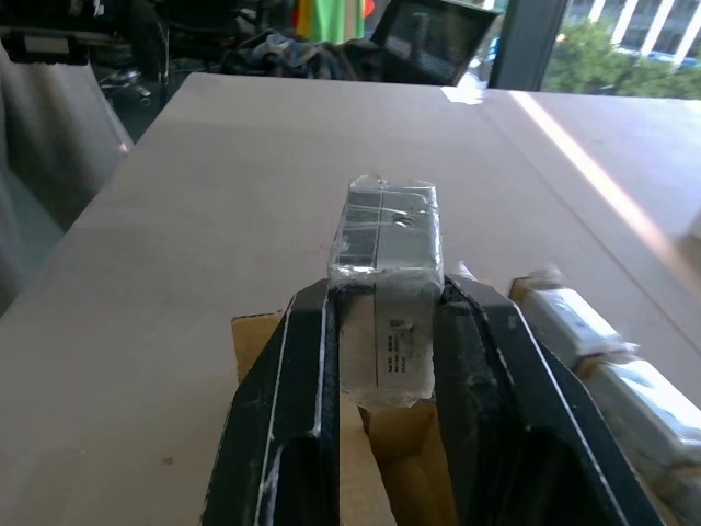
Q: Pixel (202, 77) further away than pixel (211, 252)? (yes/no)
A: yes
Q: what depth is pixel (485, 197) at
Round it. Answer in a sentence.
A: The depth at pixel (485, 197) is 36 centimetres.
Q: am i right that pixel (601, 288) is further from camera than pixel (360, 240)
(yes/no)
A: yes
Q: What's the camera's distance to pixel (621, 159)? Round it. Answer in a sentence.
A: Looking through the camera, pixel (621, 159) is about 43 centimetres away.
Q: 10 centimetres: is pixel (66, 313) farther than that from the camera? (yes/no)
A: yes
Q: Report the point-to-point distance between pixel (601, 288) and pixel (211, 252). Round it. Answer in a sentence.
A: The straight-line distance between pixel (601, 288) and pixel (211, 252) is 25 centimetres.
